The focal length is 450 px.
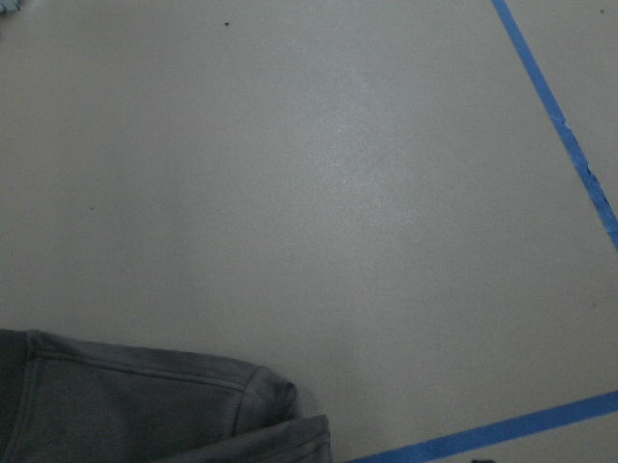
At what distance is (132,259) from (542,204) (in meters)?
0.27

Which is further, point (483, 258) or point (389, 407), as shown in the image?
point (483, 258)

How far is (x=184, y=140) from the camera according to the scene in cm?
31.5

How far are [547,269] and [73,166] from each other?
0.32 meters

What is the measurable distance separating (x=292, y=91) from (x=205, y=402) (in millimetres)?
220

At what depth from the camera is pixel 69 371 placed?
25.8cm

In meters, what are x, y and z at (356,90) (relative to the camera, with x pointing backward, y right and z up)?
(-0.329, 0.034, 0.103)

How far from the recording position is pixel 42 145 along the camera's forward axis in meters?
0.32

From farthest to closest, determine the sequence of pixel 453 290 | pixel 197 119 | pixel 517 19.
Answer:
pixel 517 19 → pixel 197 119 → pixel 453 290

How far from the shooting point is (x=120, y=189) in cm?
30.2

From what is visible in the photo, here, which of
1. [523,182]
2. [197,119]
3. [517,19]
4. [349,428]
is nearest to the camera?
[349,428]

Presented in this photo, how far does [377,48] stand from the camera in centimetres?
34.3

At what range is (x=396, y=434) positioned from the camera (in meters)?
0.24

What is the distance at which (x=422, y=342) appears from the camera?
0.859ft

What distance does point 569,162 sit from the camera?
1.000ft

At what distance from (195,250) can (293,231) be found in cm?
6.3

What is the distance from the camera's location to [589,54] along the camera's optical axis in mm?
339

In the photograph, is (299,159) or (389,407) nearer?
(389,407)

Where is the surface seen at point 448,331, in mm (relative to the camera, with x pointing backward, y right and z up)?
(-264, 82, -60)

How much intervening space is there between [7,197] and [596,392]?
1.267ft

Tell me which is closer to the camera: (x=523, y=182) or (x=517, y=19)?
(x=523, y=182)

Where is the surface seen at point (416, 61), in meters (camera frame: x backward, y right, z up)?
(-0.338, 0.081, 0.128)

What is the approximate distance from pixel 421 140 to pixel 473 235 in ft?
0.25
